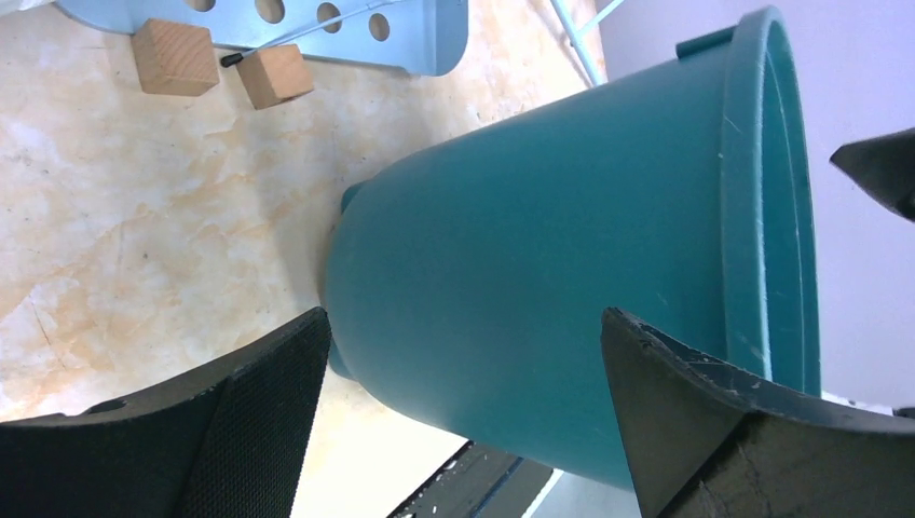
[request] Along the approach axis, how far is the dark teal trash bin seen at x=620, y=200 ahead of the jaws? Report lengths in metres.
[reply] Looks like 0.045 m.
[request] left/right distance from the fingertips to the dark teal trash bin
Report lengths in metres.
[reply] Roughly 0.057 m right for the dark teal trash bin.
